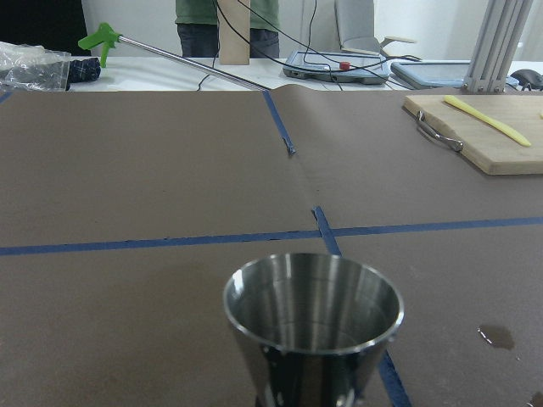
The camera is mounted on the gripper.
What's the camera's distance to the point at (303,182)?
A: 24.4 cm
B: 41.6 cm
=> B
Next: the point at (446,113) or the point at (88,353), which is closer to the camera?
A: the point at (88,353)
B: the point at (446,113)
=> A
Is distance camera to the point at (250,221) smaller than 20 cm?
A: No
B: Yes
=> A
